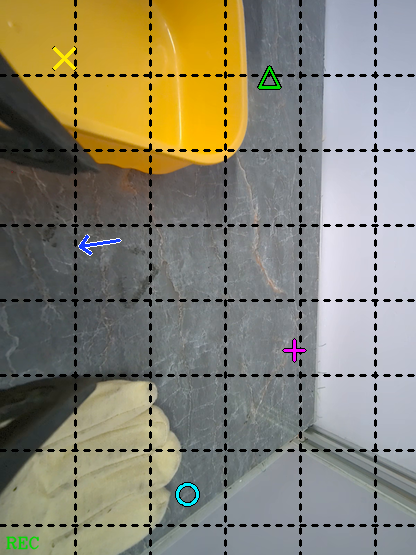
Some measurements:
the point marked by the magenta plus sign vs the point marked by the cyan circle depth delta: 11.0 cm
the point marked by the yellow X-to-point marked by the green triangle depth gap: 13.7 cm
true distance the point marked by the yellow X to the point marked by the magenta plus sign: 37.4 cm
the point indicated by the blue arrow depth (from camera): 16.6 cm
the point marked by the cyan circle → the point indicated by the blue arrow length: 24.8 cm
